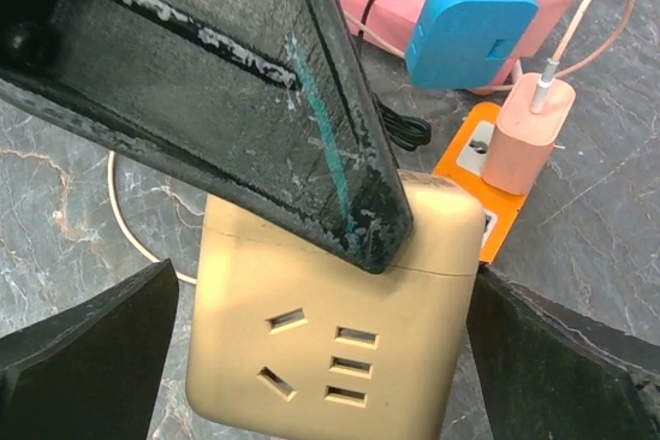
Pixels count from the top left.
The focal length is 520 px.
Relative to the orange socket strip, is a leftward gripper move in the camera view a move toward or away from it?

away from

If the orange socket strip were dragged vertically to the bottom of the photo, would the bottom-right quarter contain it?

yes

